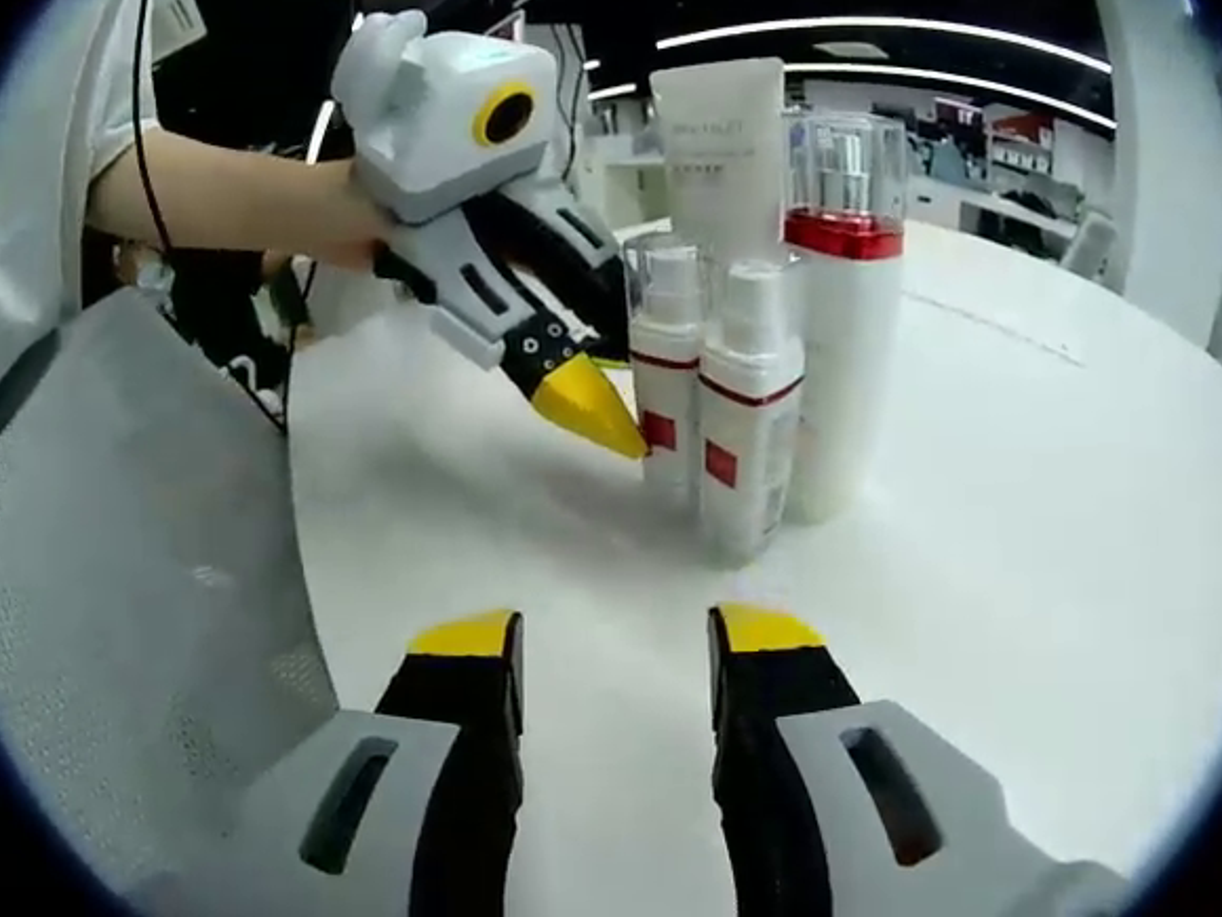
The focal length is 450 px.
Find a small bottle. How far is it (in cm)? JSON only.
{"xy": [753, 363], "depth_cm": 12.5}
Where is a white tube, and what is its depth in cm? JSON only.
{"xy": [719, 110], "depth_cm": 13.6}
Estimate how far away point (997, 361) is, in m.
0.279
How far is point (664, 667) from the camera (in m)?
0.142
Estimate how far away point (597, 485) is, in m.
0.227
